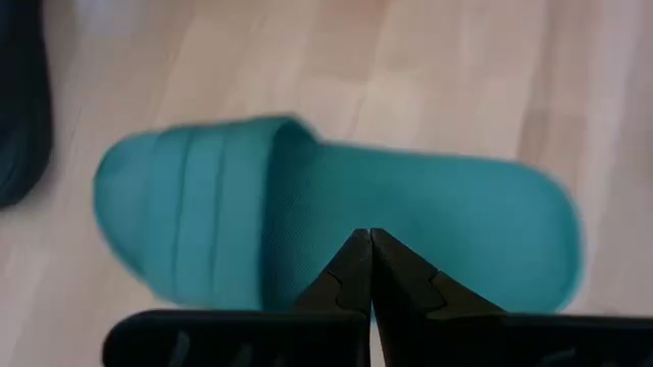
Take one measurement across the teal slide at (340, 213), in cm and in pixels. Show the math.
Physical span ≈ 25.3 cm
Edge pixels: (96, 211), (574, 215)
Apparent span = √((574 − 96)² + (215 − 211)²) = 478 px
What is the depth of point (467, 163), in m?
0.163
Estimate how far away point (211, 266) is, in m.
0.148
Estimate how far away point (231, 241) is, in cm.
14.5
